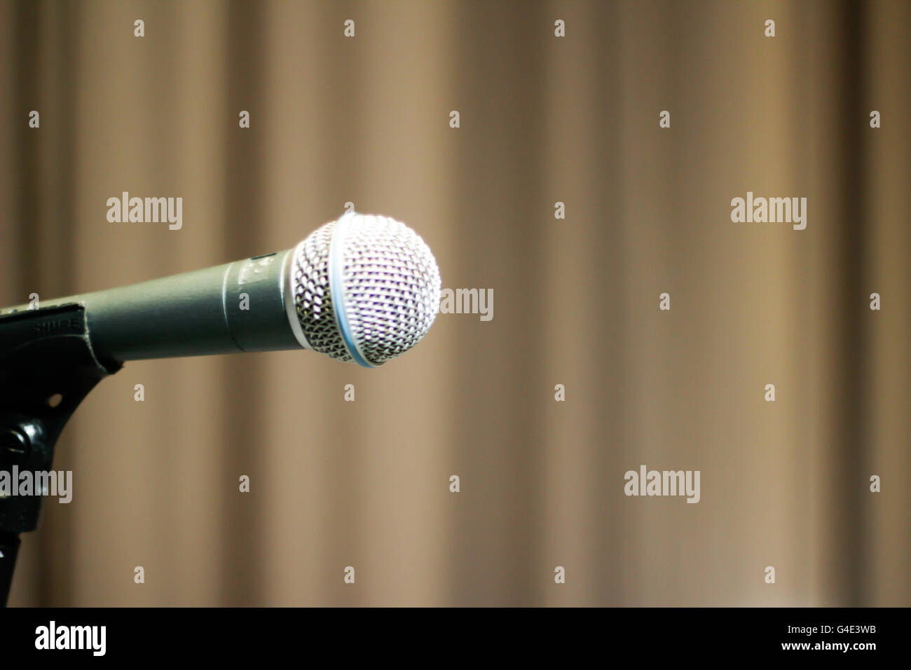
* **distance from camera to the blue ring on microphone at pixel <340, 288>:** 0.215 m
* **gripper opening for the microphone mesh head at pixel <368, 289>:** 0.050 m
* **the blue ring on microphone at pixel <340, 288> maximum length:** 0.048 m
